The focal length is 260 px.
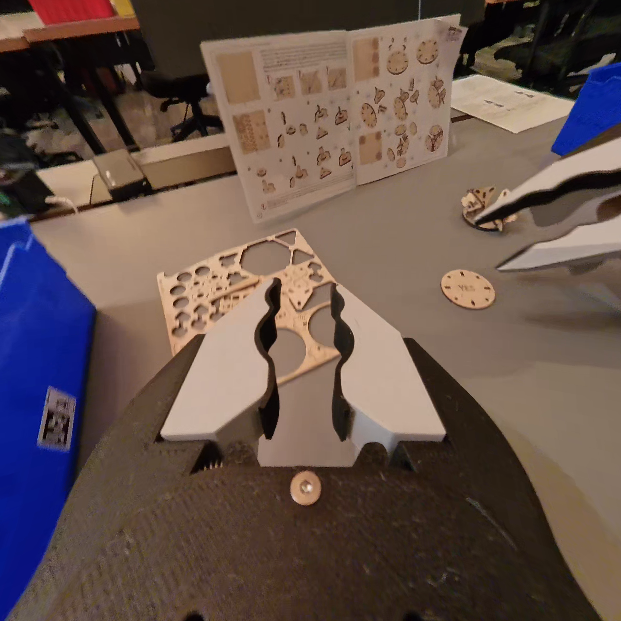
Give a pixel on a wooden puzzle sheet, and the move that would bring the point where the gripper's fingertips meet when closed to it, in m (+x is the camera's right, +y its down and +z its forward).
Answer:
(208,295), offset (-0.113, -0.002, 0.135)

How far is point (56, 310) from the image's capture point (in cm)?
21.9

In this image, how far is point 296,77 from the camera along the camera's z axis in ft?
0.957

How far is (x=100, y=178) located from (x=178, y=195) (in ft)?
0.559

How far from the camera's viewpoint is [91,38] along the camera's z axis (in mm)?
1092

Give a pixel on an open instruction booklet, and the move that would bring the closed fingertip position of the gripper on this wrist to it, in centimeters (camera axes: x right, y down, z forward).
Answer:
[336, 110], offset (3.3, -24.3, 18.3)

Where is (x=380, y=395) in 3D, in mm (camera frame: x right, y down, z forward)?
(20, 24, 73)

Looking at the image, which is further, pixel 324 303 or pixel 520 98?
pixel 520 98

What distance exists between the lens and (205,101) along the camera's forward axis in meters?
2.255

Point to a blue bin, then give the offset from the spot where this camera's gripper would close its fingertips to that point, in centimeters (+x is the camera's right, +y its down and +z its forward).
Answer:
(33, 336), offset (-19.8, 3.3, 3.4)

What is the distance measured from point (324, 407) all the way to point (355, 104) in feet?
1.251

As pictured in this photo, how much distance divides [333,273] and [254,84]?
21.6 centimetres

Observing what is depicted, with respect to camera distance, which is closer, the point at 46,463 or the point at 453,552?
the point at 453,552

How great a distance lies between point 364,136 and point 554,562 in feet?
1.443

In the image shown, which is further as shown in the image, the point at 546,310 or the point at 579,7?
the point at 579,7

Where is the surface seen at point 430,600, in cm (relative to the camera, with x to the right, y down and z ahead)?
(1.8, 4.2, 3.8)

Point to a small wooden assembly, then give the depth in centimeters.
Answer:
(477,201), 32.3 centimeters

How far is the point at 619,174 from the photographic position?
0.175m

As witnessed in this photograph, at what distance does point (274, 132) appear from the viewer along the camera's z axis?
306mm

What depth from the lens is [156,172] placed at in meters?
0.456

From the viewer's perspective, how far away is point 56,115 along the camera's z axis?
102.78 inches

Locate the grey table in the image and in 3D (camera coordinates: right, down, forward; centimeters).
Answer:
(386, 242), at (9.7, -8.7, 33.0)
